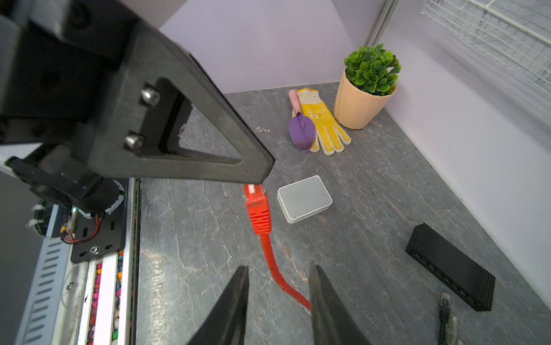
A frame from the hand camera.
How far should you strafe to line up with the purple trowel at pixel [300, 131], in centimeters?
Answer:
right 6.4cm
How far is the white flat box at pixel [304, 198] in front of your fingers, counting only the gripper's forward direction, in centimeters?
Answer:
26.9cm
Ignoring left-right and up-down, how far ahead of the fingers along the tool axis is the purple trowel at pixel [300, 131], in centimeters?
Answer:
42.4cm
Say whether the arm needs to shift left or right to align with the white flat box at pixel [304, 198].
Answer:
right
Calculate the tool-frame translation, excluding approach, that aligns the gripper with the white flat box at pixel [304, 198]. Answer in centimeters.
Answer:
right 5.8cm, down 15.1cm
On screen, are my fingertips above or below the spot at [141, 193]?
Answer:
below
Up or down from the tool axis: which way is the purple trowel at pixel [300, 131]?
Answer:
down
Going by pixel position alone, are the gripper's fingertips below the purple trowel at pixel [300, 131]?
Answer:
yes
